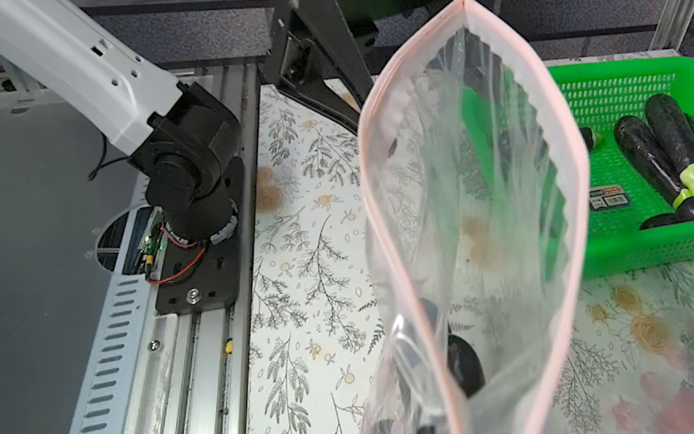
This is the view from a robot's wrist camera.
whats closer to the camera the point at 605,203 or the point at 295,422 Answer: The point at 295,422
Tell me the distance between the camera and the point at 665,352. Roughly is fine. Answer: 17 inches
how about the point at 28,104, is it farther than 60 inches from the camera Answer: No
What's the z-distance of the point at 261,305 from the camera? Roughly is fine. Answer: 20 inches
Based on this photo, what's the distance between the point at 28,104 and the point at 665,352? Roughly is fine. Answer: 32 inches
